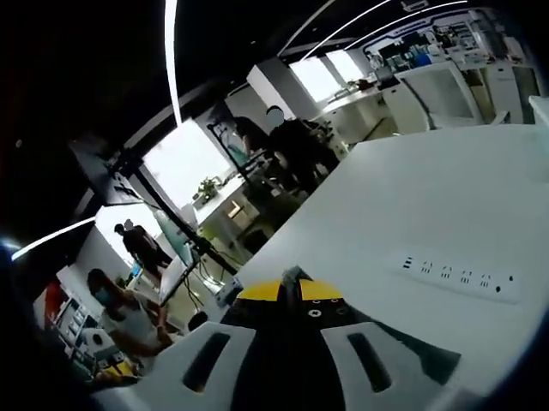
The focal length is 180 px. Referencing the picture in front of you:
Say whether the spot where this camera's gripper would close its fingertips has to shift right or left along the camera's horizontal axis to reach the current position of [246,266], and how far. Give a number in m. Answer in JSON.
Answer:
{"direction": "left", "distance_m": 0.149}

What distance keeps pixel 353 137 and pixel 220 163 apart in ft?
9.978

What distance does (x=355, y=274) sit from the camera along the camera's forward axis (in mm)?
332

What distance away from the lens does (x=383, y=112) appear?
306.3 cm

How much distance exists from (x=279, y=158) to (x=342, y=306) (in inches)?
83.10

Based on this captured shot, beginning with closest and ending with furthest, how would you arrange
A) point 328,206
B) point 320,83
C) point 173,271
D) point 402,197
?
point 402,197 → point 328,206 → point 173,271 → point 320,83

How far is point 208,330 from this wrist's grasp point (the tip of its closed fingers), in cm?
8.9

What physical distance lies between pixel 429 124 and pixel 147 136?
4.727 metres

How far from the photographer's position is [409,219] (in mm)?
340

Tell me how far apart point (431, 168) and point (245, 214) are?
328.7 cm

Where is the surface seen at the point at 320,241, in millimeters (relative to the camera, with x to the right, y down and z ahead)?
(98, 121, 487)

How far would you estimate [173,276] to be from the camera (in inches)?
25.35

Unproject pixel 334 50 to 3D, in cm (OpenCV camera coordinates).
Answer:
(164.6, -495.1, 440.1)

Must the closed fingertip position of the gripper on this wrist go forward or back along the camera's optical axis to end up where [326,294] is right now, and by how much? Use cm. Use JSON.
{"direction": "back", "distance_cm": 4.3}

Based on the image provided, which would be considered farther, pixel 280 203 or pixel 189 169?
pixel 189 169

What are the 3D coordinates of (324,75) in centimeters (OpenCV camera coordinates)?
(117.5, -363.7, 438.3)

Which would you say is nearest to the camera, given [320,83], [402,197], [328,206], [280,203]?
[402,197]

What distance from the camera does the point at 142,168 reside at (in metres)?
3.317

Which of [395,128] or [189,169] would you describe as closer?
[395,128]

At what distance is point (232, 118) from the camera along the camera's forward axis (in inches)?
57.99

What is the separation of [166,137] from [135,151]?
881mm

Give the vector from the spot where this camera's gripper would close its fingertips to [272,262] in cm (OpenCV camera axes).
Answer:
(-5.1, 14.6, 41.4)

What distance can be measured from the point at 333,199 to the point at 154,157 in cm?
443.5

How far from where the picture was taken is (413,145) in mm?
533

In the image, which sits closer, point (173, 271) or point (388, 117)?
point (173, 271)

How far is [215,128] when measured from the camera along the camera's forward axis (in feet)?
5.526

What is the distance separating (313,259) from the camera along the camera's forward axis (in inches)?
17.71
